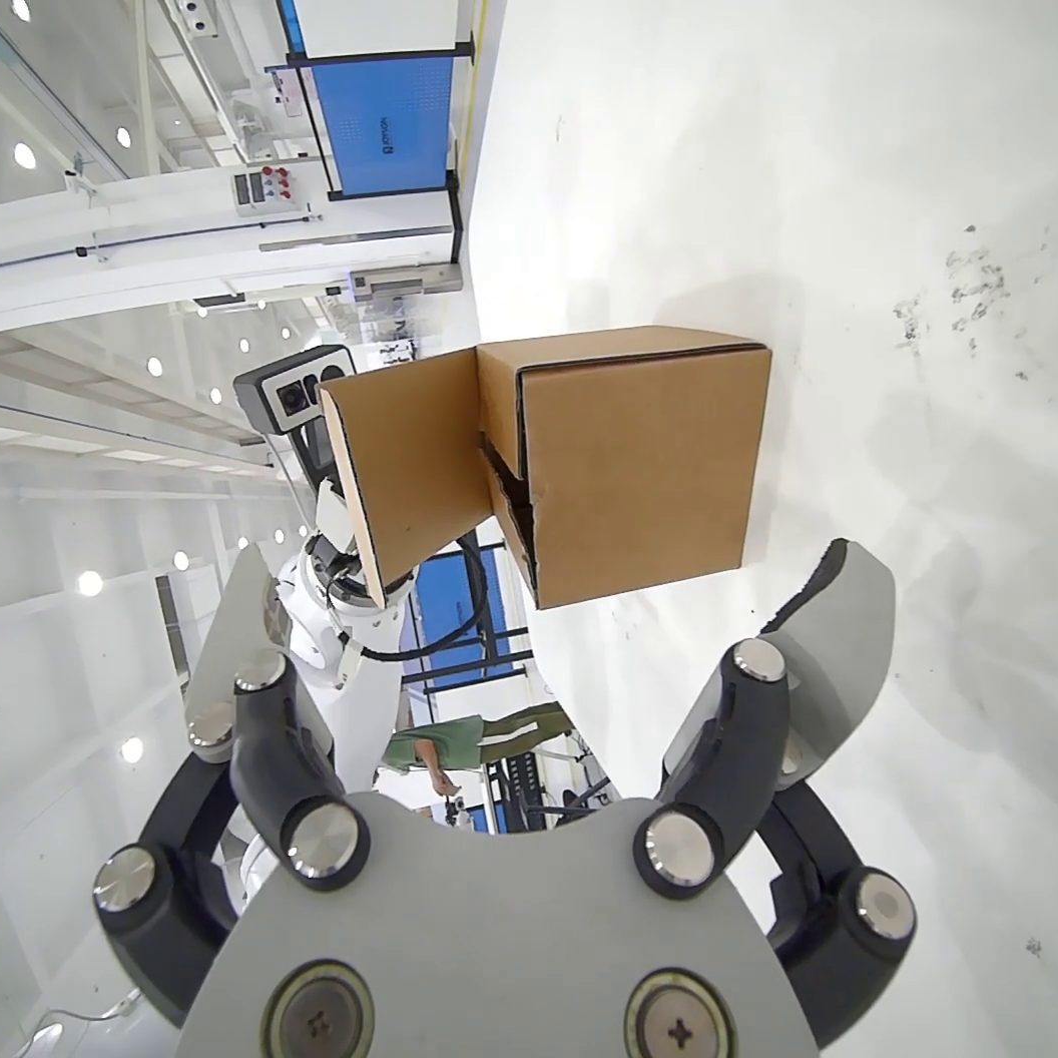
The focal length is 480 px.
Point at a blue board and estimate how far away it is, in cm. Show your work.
Pixel: (389, 108)
Endpoints: (328, 130), (448, 121)
Size in pixels = √((448 − 328)² + (130 − 121)²) = 120 px
Real size ≈ 61.8 cm
Depth = focal length × real size / size in pixels = 480 × 61.8 / 120 = 247.2 cm
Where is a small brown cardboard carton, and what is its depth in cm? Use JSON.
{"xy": [607, 450], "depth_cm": 14.6}
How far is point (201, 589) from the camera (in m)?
4.728
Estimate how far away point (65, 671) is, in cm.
340.9
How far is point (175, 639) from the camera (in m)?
4.354
